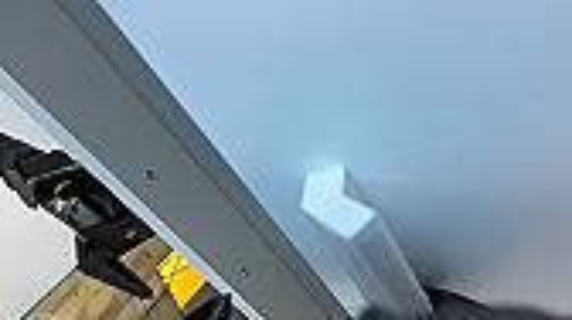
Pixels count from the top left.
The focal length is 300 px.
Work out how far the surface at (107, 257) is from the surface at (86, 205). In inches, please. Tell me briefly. I get 2.9 inches.
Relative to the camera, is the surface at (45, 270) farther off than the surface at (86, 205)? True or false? true
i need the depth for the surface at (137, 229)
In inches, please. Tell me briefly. The depth is 13.6 inches.
